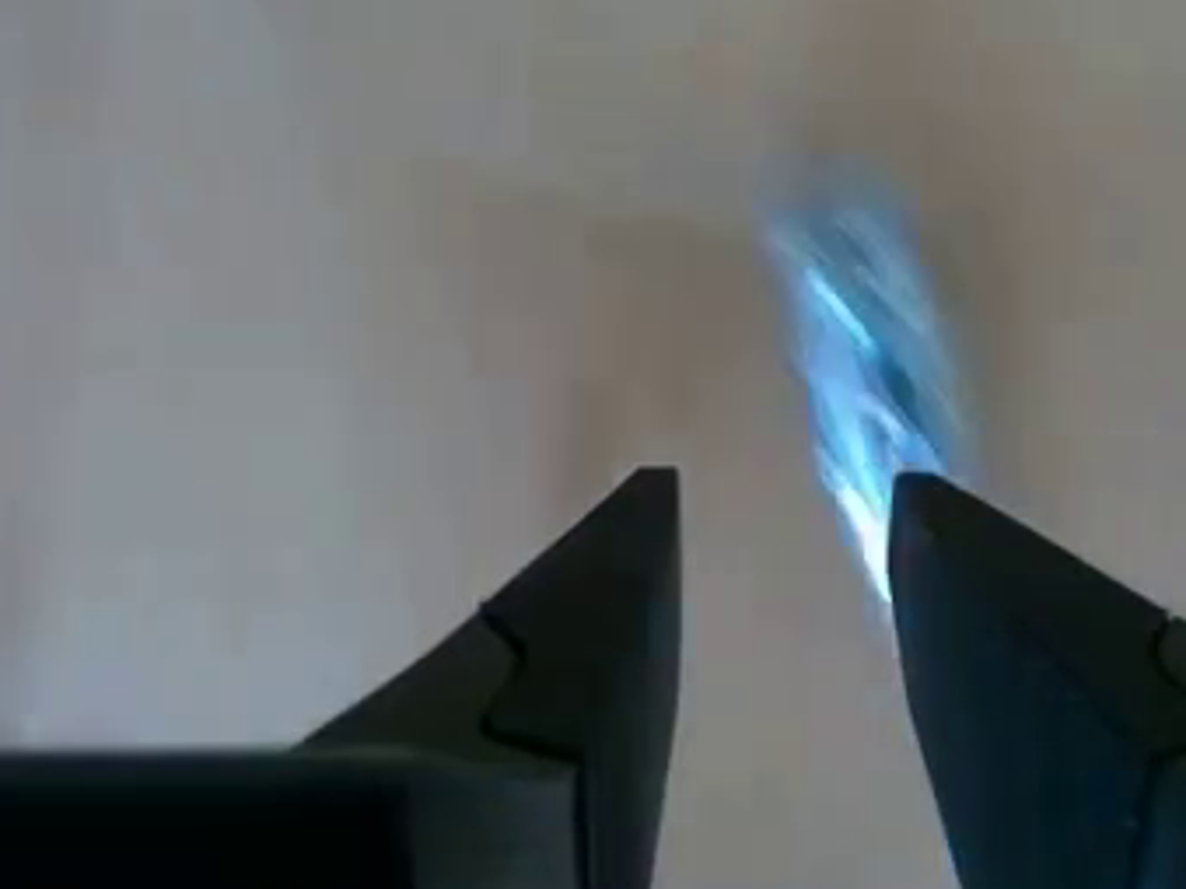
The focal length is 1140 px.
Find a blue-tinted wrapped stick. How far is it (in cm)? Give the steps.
Pixel: (869, 372)
Endpoints: (812, 406), (952, 376)
Size in the image = √((952 − 812)² + (406 − 376)²) = 143 px
Physical size ≈ 2.0 cm
Depth = focal length × physical size / size in the image = 1140 × 2.0 / 143 = 15.9 cm
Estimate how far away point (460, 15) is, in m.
0.150
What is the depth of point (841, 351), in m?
0.158
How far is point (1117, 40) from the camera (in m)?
0.145
